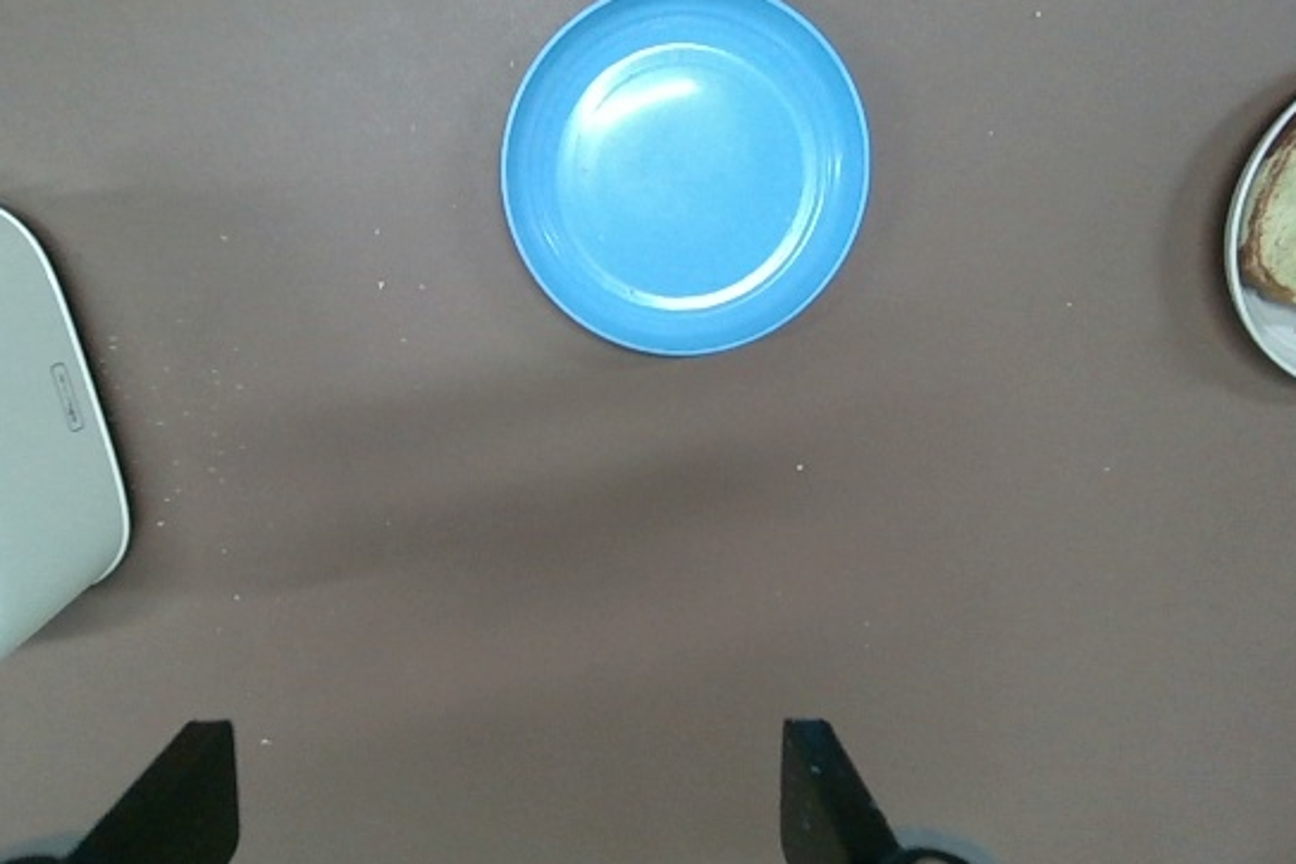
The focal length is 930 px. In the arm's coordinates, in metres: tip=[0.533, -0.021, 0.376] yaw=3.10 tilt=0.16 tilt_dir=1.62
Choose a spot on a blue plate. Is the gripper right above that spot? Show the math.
Blue plate: at (688, 142)
Where the gripper would land: (541, 333)
Error right in the image ~ 0.083 m
Error up in the image ~ 0.106 m
Image right, in the arm's axes = (cos(yaw), sin(yaw)) = (cos(3.10), sin(3.10)) = (-0.999, 0.042)
Image up, in the arm's axes = (-sin(yaw), cos(yaw)) = (-0.042, -0.999)
Move = error right * image right + error up * image up = 0.083 * (-0.999, 0.042) + 0.106 * (-0.042, -0.999) = (-0.087, -0.102) m
New position = tip + move = (0.533, -0.021) + (-0.087, -0.102) = (0.446, -0.123) m
Distance to move = sqrt((-0.087)**2 + (-0.102)**2) = 0.134 m
Lined up (within 0.02 m)? 0.134 >= 0.02, so no
